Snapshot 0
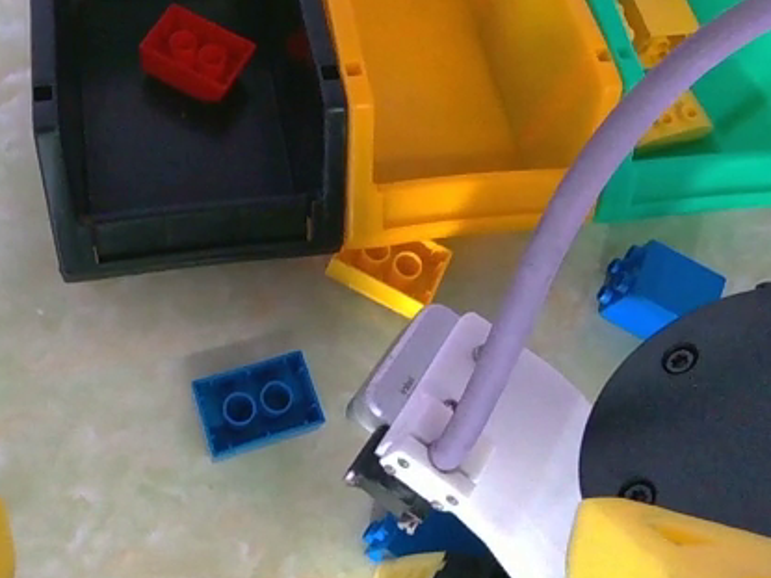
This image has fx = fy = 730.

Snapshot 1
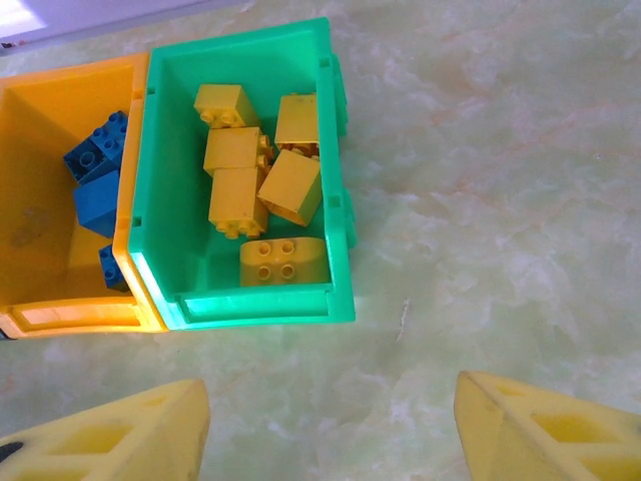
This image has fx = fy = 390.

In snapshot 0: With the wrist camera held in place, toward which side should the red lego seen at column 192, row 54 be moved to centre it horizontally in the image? Right.
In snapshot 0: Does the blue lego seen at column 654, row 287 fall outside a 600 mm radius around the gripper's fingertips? No.
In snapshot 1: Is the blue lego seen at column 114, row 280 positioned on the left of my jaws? Yes.
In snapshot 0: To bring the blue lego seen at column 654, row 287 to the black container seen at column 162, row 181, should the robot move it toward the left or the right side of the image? Left.
